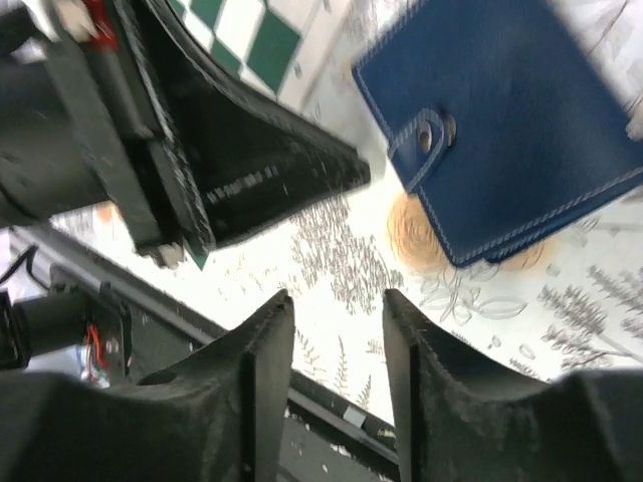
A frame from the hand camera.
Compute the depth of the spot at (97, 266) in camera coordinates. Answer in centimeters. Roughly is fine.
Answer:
46 cm.
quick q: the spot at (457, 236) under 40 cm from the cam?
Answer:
Yes.
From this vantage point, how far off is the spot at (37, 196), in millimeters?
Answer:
153 mm.
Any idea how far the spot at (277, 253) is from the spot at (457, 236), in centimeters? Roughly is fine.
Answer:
13 cm.
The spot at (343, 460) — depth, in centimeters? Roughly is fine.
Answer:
26 cm.
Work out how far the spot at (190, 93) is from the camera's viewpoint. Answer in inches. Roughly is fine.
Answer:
6 in.
